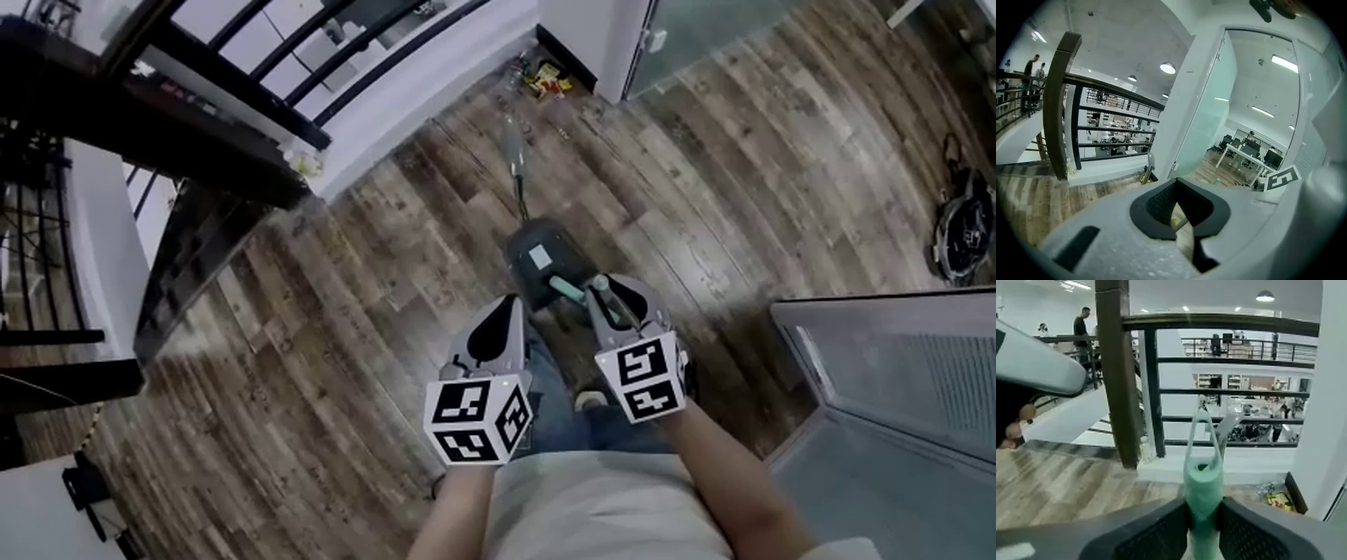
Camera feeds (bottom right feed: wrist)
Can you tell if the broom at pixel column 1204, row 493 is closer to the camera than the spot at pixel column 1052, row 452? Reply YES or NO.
YES
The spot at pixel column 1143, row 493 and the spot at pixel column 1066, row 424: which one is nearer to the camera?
the spot at pixel column 1143, row 493
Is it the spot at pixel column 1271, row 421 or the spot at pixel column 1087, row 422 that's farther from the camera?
the spot at pixel column 1087, row 422
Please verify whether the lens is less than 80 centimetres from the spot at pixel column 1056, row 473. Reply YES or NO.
NO
